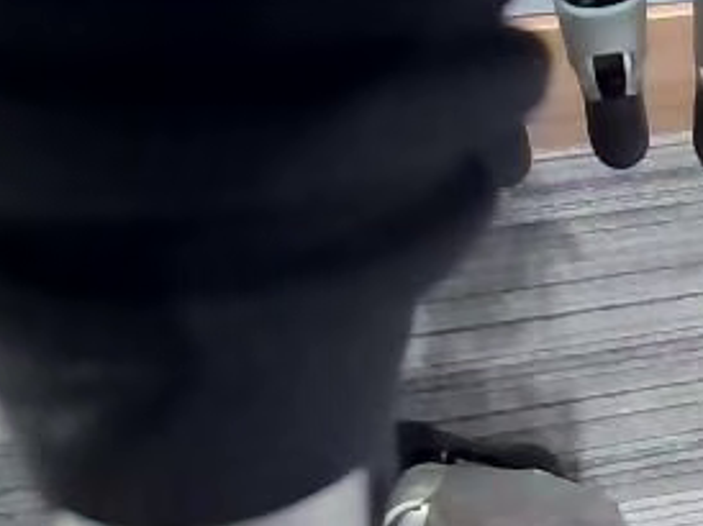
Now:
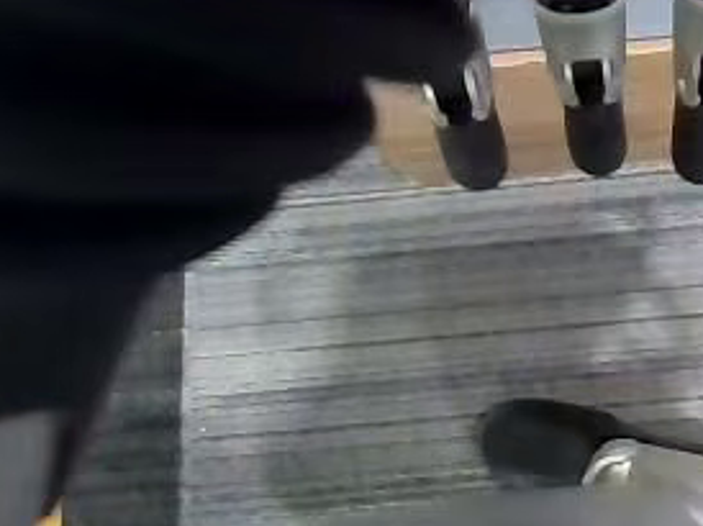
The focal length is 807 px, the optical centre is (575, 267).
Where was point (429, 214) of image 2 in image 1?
hidden
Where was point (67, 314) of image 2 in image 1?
on the gripper
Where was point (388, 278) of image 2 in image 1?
hidden
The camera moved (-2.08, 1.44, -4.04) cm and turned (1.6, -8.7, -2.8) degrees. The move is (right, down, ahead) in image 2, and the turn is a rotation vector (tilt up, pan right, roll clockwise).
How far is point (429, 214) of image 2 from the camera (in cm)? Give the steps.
Same point in image 1: hidden, so can't triangulate
Depth by eye ≈ 61.1 cm
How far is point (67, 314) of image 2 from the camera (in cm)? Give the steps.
Same point in image 1: it moves with the camera, so can't triangulate
Depth by eye ≈ 7.0 cm
